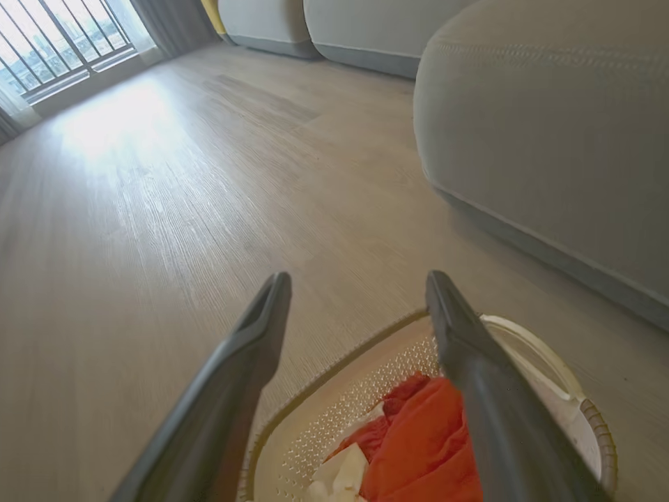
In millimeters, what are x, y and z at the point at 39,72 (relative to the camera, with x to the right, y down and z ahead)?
(-2113, -1280, 2504)

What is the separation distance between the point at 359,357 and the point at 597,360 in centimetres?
32.1

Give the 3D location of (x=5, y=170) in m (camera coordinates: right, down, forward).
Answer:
(-1.781, -0.437, 1.932)

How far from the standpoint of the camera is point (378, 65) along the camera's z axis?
45.11 inches

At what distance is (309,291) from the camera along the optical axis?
0.648m

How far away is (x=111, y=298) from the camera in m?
0.824

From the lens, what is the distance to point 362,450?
37.9cm

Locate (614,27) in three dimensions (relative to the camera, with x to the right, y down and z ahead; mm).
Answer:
(258, -208, 276)

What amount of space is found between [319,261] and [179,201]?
569 mm

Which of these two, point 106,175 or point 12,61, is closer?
point 106,175

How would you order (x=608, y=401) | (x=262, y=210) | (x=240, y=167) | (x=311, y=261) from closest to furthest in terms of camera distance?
(x=608, y=401)
(x=311, y=261)
(x=262, y=210)
(x=240, y=167)

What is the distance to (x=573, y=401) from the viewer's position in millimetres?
269

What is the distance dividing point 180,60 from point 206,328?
2.605 metres

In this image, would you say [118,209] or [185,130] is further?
[185,130]

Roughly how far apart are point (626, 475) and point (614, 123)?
1.221ft

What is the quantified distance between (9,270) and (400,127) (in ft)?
4.069

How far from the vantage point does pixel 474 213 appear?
1.800ft

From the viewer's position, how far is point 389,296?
0.584 m

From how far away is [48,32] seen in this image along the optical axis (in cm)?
243.3

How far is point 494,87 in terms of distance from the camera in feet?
1.233

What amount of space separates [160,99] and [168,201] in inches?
47.36

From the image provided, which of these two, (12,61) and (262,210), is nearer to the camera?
(262,210)

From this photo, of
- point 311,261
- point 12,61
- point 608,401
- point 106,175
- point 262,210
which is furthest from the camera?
point 12,61
